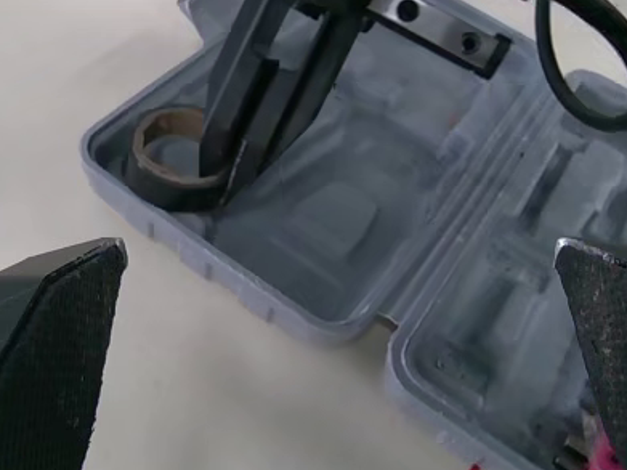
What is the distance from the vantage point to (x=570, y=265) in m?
0.10

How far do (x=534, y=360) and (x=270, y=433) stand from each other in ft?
0.31

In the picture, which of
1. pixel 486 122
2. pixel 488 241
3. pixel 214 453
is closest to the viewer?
pixel 214 453

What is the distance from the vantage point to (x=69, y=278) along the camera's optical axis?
0.258ft

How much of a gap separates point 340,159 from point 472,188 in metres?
0.05

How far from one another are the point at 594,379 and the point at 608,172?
0.668 ft

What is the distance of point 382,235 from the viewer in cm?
23.9

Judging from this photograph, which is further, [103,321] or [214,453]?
[214,453]

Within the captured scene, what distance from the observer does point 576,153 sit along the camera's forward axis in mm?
279

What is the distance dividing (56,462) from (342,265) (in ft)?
0.52

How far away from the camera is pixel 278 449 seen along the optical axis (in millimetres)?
188

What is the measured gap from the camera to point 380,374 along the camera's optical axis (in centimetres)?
20.9

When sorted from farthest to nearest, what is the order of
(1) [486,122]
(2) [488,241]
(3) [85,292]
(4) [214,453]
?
(1) [486,122]
(2) [488,241]
(4) [214,453]
(3) [85,292]

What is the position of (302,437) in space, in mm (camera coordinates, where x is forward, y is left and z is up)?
(192, 4, -60)

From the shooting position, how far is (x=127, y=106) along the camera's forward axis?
231mm

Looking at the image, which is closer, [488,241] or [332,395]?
[332,395]

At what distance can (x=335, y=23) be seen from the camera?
0.18 metres

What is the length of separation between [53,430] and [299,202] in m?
0.17

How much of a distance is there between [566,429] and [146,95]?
0.617ft

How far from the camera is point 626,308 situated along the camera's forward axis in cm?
8.7

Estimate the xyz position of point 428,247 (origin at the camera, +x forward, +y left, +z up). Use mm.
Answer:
(227, -40, -4)

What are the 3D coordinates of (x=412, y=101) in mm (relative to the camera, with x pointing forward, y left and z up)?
(288, -44, 61)
